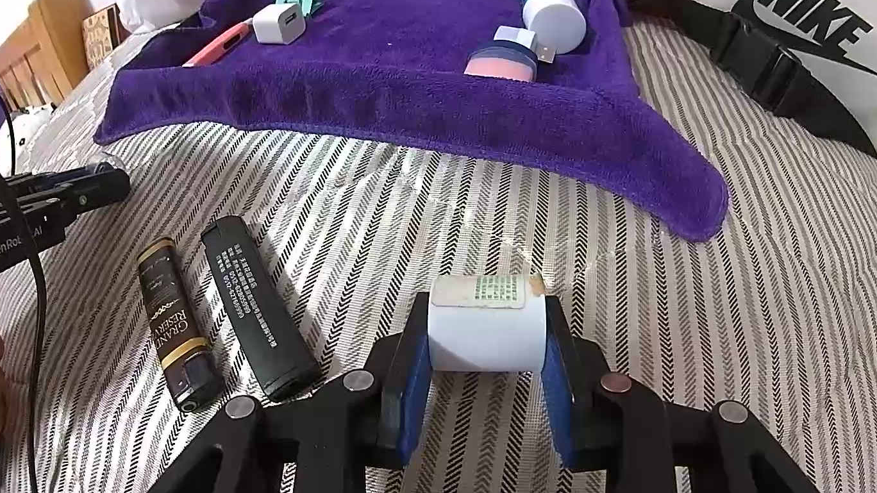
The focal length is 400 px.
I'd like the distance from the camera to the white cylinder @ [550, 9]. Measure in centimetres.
21 centimetres
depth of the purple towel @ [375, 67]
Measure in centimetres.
15 centimetres
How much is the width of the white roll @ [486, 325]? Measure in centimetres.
3 centimetres
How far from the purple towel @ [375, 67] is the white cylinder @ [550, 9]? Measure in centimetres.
11 centimetres
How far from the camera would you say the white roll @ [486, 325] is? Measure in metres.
0.09 metres
